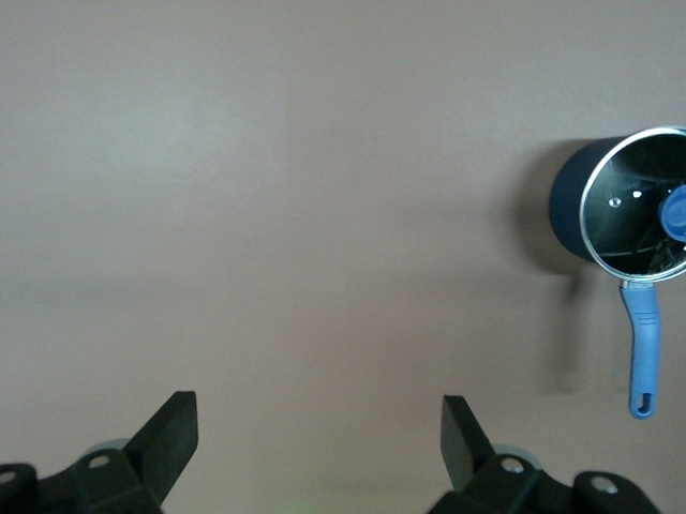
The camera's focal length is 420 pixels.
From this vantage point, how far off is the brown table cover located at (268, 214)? approx. 533mm
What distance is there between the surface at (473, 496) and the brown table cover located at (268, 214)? approx. 474mm
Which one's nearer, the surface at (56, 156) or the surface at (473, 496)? the surface at (473, 496)
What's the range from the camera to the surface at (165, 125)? approx. 507mm
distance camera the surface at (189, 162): approx. 516mm
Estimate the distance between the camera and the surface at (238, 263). approx. 545mm
